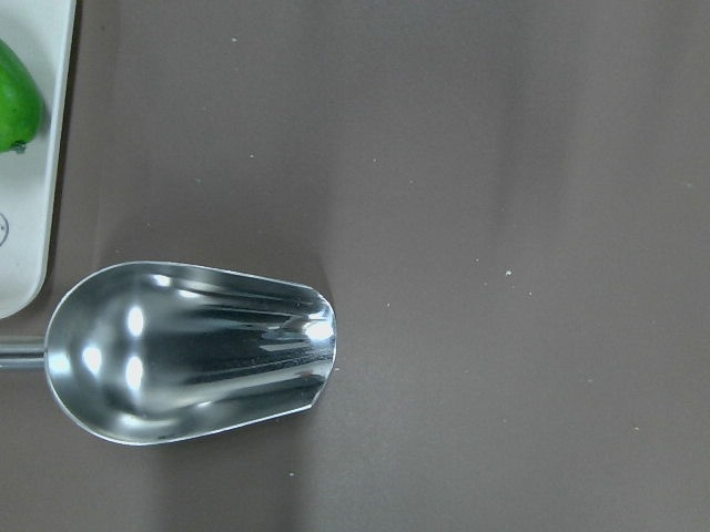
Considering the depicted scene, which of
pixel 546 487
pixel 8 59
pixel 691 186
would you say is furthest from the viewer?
pixel 546 487

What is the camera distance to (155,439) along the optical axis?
0.912 feet

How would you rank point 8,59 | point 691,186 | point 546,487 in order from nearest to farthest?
point 8,59
point 691,186
point 546,487

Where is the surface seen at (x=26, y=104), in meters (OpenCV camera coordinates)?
(-0.171, -0.083, 0.265)

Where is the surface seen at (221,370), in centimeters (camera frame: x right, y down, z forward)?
(-7.6, 6.0, 28.8)

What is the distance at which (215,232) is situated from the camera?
0.298 meters

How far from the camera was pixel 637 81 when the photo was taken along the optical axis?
282mm

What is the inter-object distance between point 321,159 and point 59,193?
0.505ft

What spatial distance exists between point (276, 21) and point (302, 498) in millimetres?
280

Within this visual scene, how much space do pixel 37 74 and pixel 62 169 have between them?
2.12 inches

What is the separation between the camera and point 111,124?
29.3cm

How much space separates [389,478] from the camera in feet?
1.020

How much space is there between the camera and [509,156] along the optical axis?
28.8 centimetres

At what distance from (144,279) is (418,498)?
0.673ft

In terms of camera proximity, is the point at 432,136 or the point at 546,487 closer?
the point at 432,136

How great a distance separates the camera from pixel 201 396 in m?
0.286

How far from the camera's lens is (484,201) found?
29.1cm

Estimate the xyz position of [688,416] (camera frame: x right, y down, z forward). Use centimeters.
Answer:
(19.6, 9.0, 30.1)

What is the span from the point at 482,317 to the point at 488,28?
0.530 ft

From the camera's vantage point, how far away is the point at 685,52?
0.916ft

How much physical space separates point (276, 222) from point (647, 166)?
8.31 inches

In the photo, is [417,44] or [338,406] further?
[338,406]
